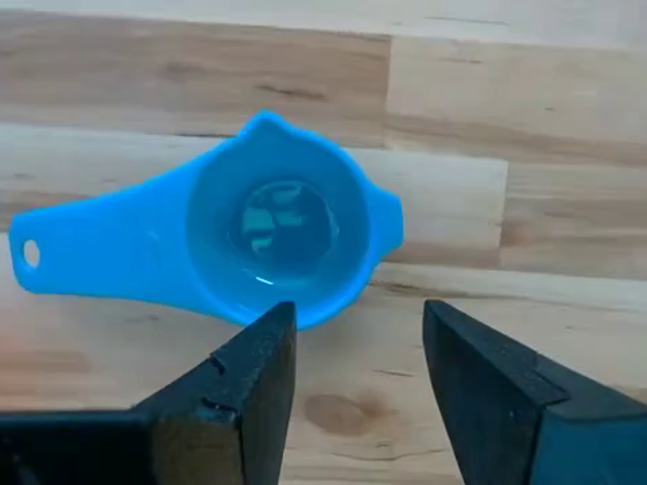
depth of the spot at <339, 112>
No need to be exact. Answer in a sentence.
It's about 17 cm away.
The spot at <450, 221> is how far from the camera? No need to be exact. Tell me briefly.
Roughly 17 cm from the viewpoint.
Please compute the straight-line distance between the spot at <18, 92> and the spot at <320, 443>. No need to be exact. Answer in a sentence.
My estimate is 19 cm.
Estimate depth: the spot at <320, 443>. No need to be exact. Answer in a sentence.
The camera is 18 cm from the spot at <320, 443>.
